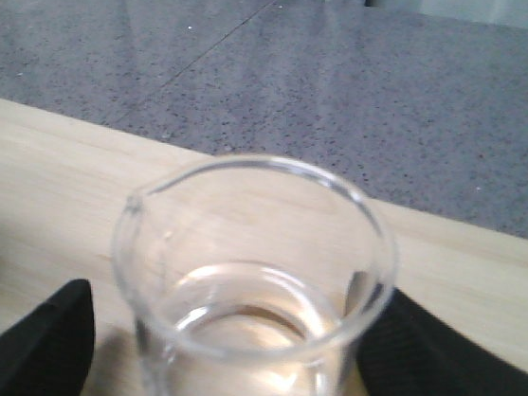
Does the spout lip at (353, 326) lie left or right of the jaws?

Right.

